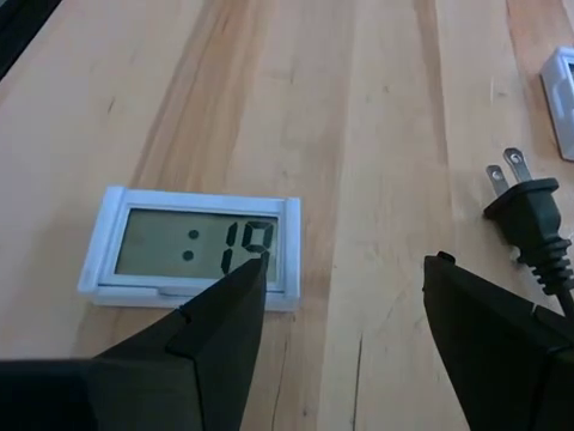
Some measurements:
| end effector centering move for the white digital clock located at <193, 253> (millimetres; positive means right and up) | [-48, 2] |
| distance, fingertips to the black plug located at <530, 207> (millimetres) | 73 |
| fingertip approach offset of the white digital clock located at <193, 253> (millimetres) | 13 |
